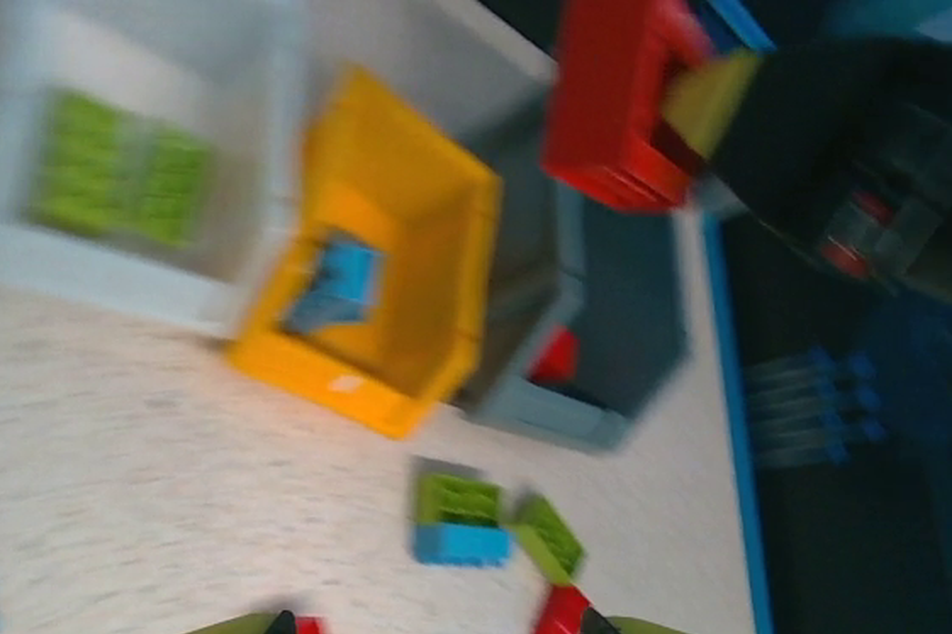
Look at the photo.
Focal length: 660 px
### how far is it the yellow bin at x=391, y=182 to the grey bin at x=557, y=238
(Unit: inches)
4.6 inches

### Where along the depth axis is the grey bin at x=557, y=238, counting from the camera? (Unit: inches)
16.1 inches

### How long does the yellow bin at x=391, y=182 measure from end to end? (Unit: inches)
7.1 inches

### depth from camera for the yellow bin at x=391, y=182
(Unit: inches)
17.1 inches

